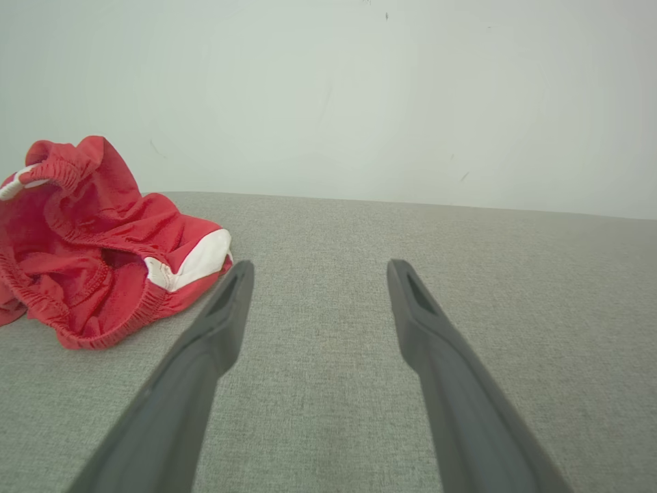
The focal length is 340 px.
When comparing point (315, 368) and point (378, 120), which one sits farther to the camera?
point (378, 120)

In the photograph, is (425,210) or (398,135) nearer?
(425,210)

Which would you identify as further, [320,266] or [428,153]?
[428,153]

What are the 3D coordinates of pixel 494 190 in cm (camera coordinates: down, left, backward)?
(-11.0, -32.3, -66.0)

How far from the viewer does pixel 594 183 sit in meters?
0.652

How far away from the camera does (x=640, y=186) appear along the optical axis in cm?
65.4

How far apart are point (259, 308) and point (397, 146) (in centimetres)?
46.3

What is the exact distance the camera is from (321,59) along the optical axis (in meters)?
0.555

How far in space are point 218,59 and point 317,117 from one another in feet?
0.615

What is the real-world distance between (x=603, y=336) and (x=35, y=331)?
44.7 centimetres

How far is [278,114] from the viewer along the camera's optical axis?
23.42 inches

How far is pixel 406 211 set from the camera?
1.476 ft

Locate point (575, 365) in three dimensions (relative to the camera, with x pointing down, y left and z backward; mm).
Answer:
(86, -179, -237)

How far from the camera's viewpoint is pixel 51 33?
1.734ft

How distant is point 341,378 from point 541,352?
0.152 metres

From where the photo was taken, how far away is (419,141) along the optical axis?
61.7 centimetres

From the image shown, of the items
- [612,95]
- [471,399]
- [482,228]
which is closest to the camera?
[471,399]

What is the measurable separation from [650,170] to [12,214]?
949 mm

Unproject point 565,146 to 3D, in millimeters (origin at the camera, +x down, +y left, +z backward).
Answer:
(-184, -435, -620)

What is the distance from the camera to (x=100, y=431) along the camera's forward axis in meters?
0.181

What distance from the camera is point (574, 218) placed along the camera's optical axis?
0.483m

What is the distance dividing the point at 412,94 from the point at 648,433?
53.8cm

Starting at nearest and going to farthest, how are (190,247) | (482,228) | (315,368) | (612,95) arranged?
(315,368)
(190,247)
(482,228)
(612,95)
